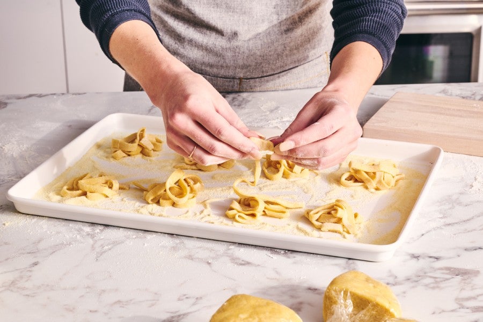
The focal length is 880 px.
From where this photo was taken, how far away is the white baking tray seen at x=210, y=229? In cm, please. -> 93.0 centimeters
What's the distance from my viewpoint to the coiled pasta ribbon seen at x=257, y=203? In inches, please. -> 38.7 inches
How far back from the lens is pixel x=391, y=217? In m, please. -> 0.979 meters
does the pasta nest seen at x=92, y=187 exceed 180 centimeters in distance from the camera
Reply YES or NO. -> NO
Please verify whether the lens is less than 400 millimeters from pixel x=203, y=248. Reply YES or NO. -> NO
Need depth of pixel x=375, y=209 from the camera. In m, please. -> 0.999 meters
